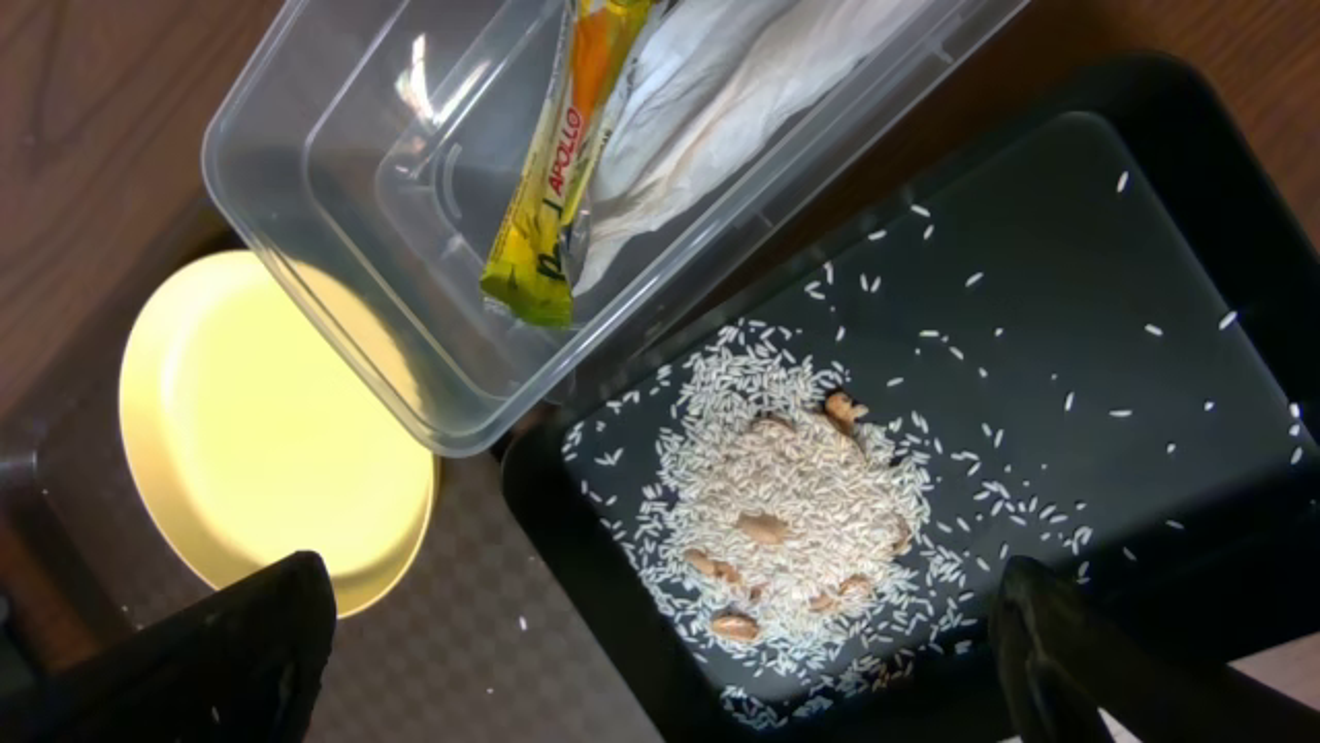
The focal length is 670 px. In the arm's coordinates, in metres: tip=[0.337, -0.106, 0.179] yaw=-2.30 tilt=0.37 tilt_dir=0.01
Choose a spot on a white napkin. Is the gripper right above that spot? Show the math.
White napkin: at (710, 83)
Going straight down, the gripper lands at: (771, 384)
Error right in the picture: about -0.024 m
Error up in the picture: about 0.113 m
Picture right, in the arm's axes = (cos(yaw), sin(yaw)) = (cos(-2.30), sin(-2.30)) = (-0.666, -0.746)
Picture up, in the arm's axes = (-sin(yaw), cos(yaw)) = (0.746, -0.666)
Move = error right * picture right + error up * picture up = -0.024 * (-0.666, -0.746) + 0.113 * (0.746, -0.666) = (0.100, -0.057) m
Goal = tip + move = (0.337, -0.106) + (0.100, -0.057) = (0.437, -0.163) m
Distance to move = sqrt(0.100^2 + (-0.057)^2) = 0.115 m
Lined up (within 0.02 m)? 0.115 >= 0.02, so no
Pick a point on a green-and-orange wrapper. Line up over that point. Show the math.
Green-and-orange wrapper: at (551, 176)
Going straight down, the gripper lands at: (771, 384)
Error right in the picture: about -0.077 m
Error up in the picture: about 0.079 m
Picture right, in the arm's axes = (cos(yaw), sin(yaw)) = (cos(-2.30), sin(-2.30)) = (-0.666, -0.746)
Picture up, in the arm's axes = (-sin(yaw), cos(yaw)) = (0.746, -0.666)
Move = error right * picture right + error up * picture up = -0.077 * (-0.666, -0.746) + 0.079 * (0.746, -0.666) = (0.110, 0.005) m
Goal = tip + move = (0.337, -0.106) + (0.110, 0.005) = (0.447, -0.101) m
Distance to move = sqrt(0.110^2 + 0.005^2) = 0.110 m
Lined up to begin with (within 0.02 m)? 0.110 >= 0.02, so no
